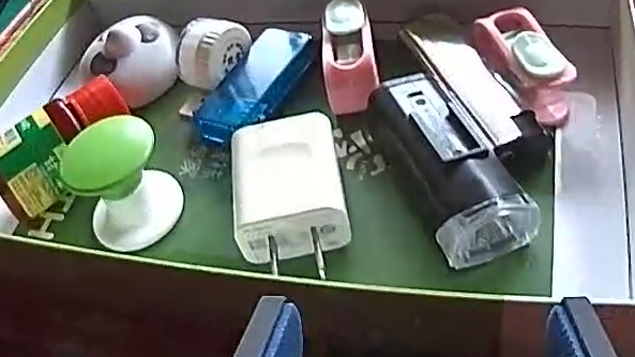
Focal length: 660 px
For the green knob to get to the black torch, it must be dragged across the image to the right.
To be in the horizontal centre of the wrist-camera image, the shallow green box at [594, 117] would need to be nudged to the left.
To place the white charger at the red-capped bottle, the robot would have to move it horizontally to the left in the image.
